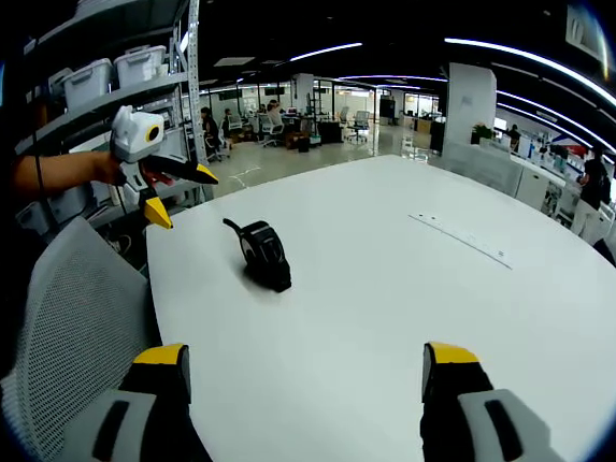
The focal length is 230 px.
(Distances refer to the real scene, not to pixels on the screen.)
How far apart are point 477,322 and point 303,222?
15.77 inches

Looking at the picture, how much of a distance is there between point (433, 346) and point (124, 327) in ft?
1.193

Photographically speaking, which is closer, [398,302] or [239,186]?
[398,302]

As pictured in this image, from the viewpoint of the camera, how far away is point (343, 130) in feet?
17.593

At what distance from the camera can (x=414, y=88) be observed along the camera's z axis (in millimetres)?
4875

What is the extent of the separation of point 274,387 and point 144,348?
0.212 m

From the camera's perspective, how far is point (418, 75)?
4434 mm

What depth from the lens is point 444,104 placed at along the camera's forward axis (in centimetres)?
417.7

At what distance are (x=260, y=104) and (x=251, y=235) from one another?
6.352 meters

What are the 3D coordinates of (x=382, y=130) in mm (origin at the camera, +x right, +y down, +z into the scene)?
(1940, -2660, 5354)

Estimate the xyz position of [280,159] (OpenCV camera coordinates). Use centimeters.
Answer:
(-50.5, -130.0, 396.9)

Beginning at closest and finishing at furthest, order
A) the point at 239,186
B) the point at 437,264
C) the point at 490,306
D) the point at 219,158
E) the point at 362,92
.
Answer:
1. the point at 490,306
2. the point at 437,264
3. the point at 239,186
4. the point at 219,158
5. the point at 362,92

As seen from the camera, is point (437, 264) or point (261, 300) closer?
point (261, 300)

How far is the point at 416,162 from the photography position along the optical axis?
1006mm

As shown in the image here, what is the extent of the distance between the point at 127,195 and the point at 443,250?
56.5 centimetres

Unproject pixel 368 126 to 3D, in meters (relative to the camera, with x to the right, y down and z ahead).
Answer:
(1.529, -2.691, 5.241)

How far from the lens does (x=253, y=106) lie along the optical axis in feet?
18.303

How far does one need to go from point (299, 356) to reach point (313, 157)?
13.205ft

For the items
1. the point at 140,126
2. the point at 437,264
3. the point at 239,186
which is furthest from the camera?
the point at 239,186

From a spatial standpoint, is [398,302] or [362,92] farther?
[362,92]

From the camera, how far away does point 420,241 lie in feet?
1.421

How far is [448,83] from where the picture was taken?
357.3 centimetres

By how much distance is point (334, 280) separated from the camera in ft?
1.144
